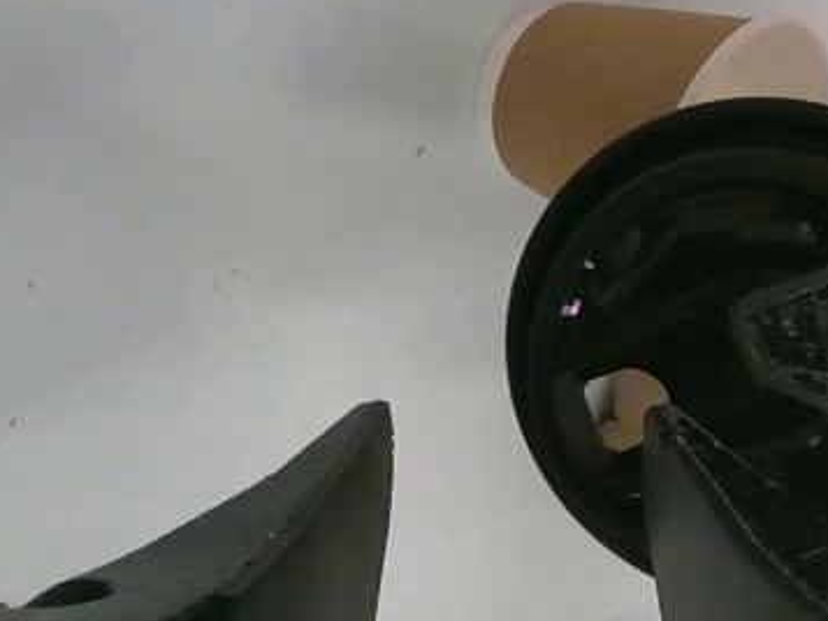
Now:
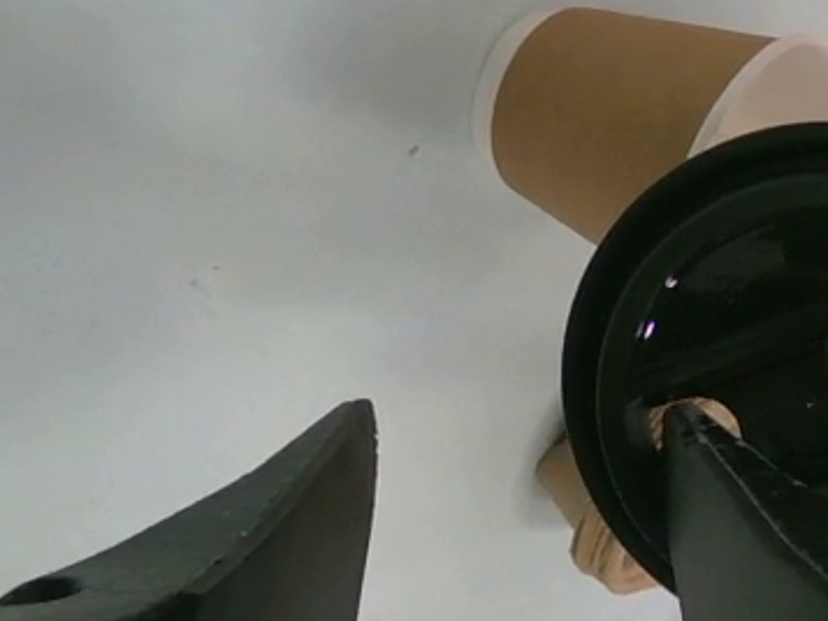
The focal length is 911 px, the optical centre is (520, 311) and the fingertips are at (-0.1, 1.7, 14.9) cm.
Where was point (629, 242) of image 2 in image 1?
[559, 225]
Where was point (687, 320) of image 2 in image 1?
[612, 297]
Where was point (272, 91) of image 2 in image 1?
[273, 102]
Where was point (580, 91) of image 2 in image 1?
[569, 83]
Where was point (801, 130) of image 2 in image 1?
[717, 108]
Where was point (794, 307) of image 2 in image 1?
[709, 277]
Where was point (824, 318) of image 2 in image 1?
[730, 286]
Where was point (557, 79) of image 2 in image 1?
[548, 73]
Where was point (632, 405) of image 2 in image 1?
[562, 379]
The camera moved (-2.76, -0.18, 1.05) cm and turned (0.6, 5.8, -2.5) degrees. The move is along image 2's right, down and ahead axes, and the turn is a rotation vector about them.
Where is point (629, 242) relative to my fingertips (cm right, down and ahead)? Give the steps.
Same point in image 1: (559, 225)
Lens distortion: small
With the camera's turn undone = (559, 225) rotated by (-0.6, -5.8, 2.5) degrees = (470, 234)
Shift in x = 470 - 629 = -159 px
Pixels from centre = 470 - 520 = -50 px
Depth = (focal length · move right - pixels from centre · move ahead) / shift = (911 · (-2.76) - (-50) · 1.05) / (-159) = (-2514.36 - (-52.5)) / (-159) = -2461.86 / (-159) = 15.5 cm
Right of the camera = (x - centre x) · depth / focal length = (629 - 520) · 15.5 / 911 = 1.9 cm
Down from the camera = (y - centre y) · depth / focal length = (242 - 311) · 15.5 / 911 = -1.2 cm
Offset = (right, down, depth) - fingertips = (1.9, -1.2, 15.5) - (-0.1, 1.7, 14.9) = (2.0, -2.9, 0.6) cm
Between the fingers? no
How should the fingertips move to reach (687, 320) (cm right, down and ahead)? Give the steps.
Same point in image 1: (612, 297)
Lens distortion: small
With the camera's turn undone = (612, 297) rotated by (-0.6, -5.8, 2.5) degrees = (520, 309)
Shift in x = 520 - 687 = -167 px
Pixels from centre = 520 - 520 = 0 px
Depth = (focal length · move right - pixels from centre · move ahead) / shift = (911 · (-2.76) - 0 · 1.05) / (-167) = (-2514.36 - 0) / (-167) = -2514.36 / (-167) = 15.1 cm
Right of the camera = (x - centre x) · depth / focal length = (687 - 520) · 15.1 / 911 = 2.8 cm
Down from the camera = (y - centre y) · depth / focal length = (320 - 311) · 15.1 / 911 = 0.1 cm
Offset = (right, down, depth) - fingertips = (2.8, 0.1, 15.1) - (-0.1, 1.7, 14.9) = (2.9, -1.6, 0.2) cm
Between the fingers? maybe
